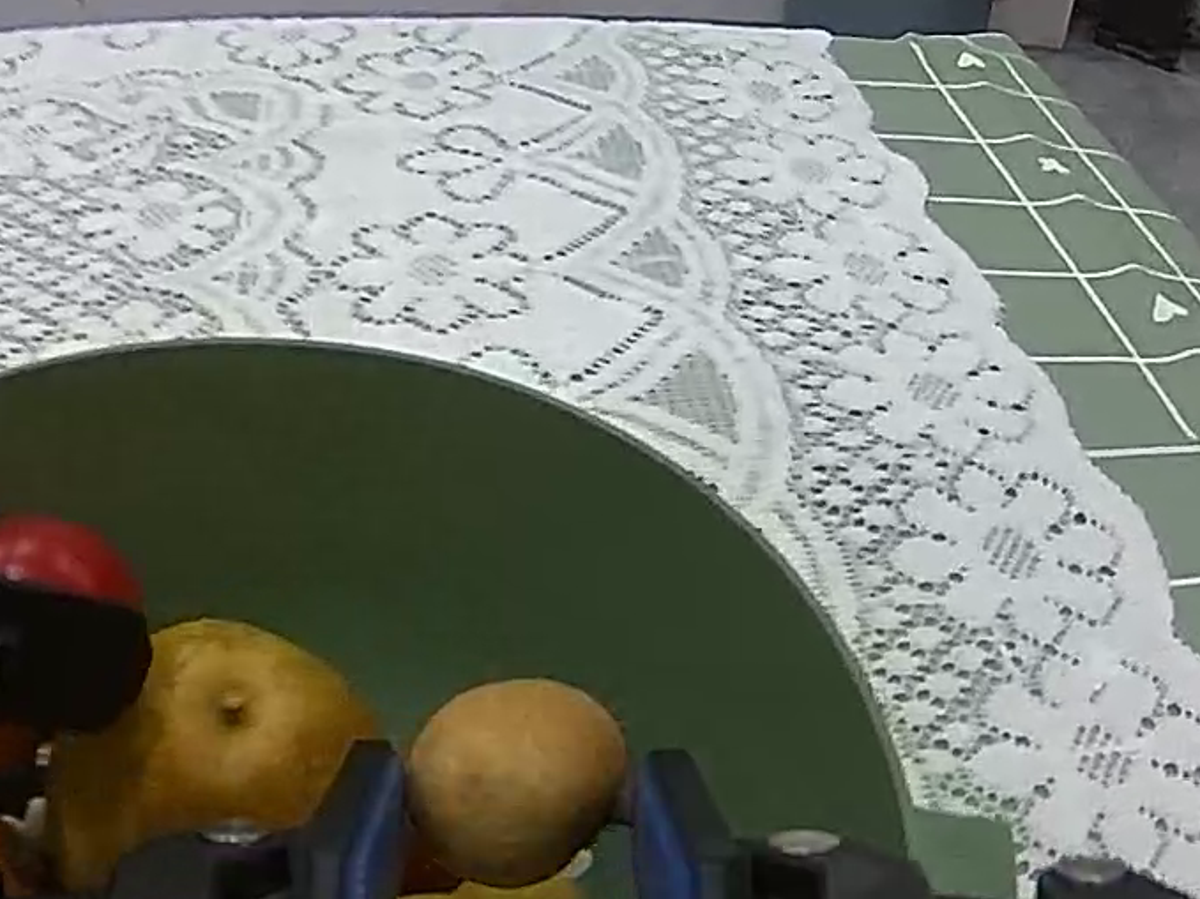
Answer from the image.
If I tell someone standing where the camera is to look left of the tan-brown round fruit seen at (518, 772) to find the large yellow fruit seen at (243, 725), is that correct advice?
A) yes B) no
-> A)
If only the right half of the picture were blacked out, would the large yellow fruit seen at (243, 725) be mostly blacked out too?
A) no B) yes
-> A)
